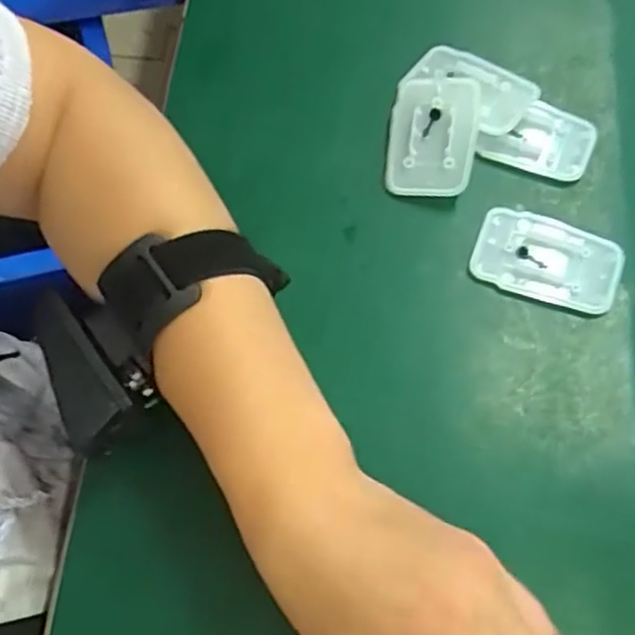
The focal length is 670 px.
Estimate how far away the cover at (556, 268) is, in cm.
33.0
